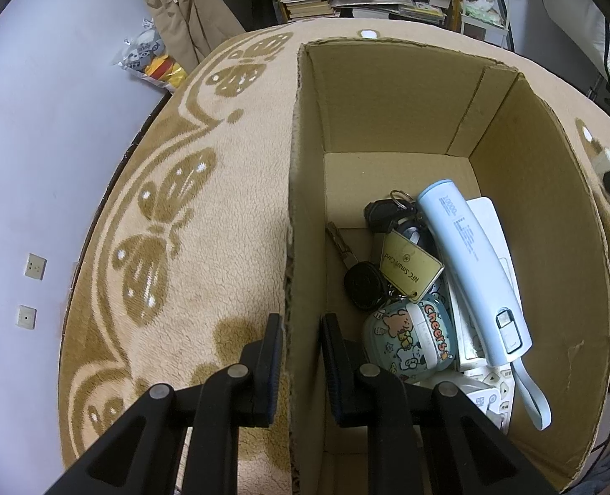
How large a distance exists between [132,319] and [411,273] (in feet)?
0.83

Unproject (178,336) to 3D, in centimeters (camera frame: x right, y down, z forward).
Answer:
(-10.9, 7.6, 19.3)

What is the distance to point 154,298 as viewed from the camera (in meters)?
0.21

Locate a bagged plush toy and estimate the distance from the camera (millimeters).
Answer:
(153,58), 682 millimeters

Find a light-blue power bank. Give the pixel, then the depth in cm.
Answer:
[471,267], 11.3 cm

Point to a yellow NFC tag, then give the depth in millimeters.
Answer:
[409,260], 149 millimeters

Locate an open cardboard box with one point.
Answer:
[392,108]

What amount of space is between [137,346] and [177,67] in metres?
1.06

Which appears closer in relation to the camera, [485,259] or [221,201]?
[485,259]

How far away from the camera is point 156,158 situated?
283 millimetres

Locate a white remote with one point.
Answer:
[505, 391]

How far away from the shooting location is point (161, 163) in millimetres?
275

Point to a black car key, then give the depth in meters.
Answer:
[365, 285], 0.163 meters

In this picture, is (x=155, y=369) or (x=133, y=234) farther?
(x=133, y=234)

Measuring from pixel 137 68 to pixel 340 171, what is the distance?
1049 mm

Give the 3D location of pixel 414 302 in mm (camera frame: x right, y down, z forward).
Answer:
(66, 33, 143)

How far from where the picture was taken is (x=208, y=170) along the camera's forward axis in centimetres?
24.4

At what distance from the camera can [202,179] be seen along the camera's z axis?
242 mm

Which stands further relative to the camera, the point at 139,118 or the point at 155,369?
the point at 139,118

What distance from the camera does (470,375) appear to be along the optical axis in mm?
124

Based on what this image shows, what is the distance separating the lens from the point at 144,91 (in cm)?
82.2

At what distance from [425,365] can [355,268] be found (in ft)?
0.26

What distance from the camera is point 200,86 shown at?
0.33m
